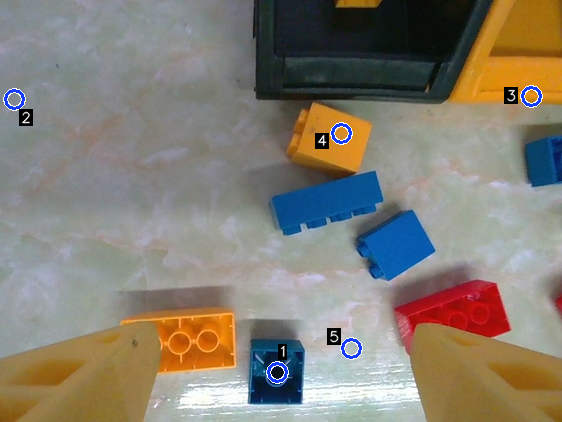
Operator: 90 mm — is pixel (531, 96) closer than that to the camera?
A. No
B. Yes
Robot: A.
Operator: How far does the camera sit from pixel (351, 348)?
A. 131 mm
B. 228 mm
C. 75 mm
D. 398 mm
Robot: B.
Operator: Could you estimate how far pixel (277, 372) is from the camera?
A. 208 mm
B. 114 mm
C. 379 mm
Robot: A.
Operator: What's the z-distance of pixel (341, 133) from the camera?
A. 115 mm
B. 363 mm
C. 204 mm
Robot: C.
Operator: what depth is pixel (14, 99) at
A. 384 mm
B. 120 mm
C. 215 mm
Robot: C.
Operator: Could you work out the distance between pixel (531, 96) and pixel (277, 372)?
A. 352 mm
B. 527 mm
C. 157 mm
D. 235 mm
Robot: D.
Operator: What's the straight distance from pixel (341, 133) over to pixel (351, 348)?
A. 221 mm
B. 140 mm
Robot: B.
